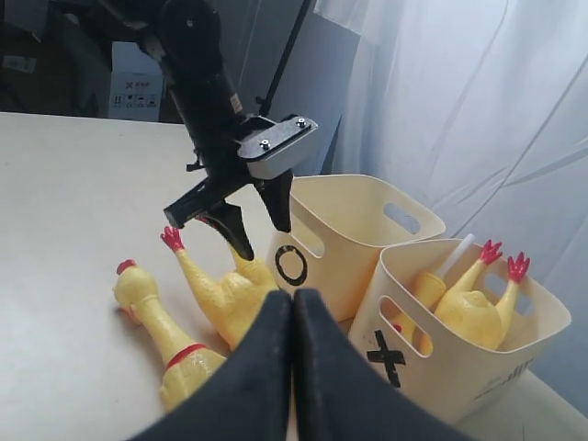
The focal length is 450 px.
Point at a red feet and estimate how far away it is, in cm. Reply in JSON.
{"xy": [517, 266], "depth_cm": 63.7}
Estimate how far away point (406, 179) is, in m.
1.03
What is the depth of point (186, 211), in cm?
38.8
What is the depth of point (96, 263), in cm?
58.4
